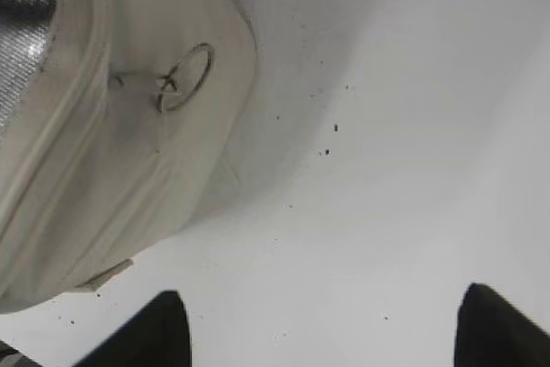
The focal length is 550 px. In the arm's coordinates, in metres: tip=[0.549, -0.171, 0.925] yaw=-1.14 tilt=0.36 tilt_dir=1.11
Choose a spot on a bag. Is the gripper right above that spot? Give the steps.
Bag: at (81, 184)
Going straight down, the gripper lands at: (388, 229)
Offset right in the image: about -0.090 m
Offset up in the image: about 0.027 m
Image right, in the arm's axes = (cos(yaw), sin(yaw)) = (cos(-1.14), sin(-1.14)) = (0.418, -0.909)
Image up, in the arm's axes = (-sin(yaw), cos(yaw)) = (0.909, 0.418)
Move = offset right * image right + offset up * image up = -0.090 * (0.418, -0.909) + 0.027 * (0.909, 0.418) = (-0.013, 0.093) m
New position = tip + move = (0.549, -0.171) + (-0.013, 0.093) = (0.536, -0.078) m
Length of the move = sqrt((-0.013)^2 + 0.093^2) = 0.094 m
Lined up (within 0.02 m)? 0.094 >= 0.02, so no
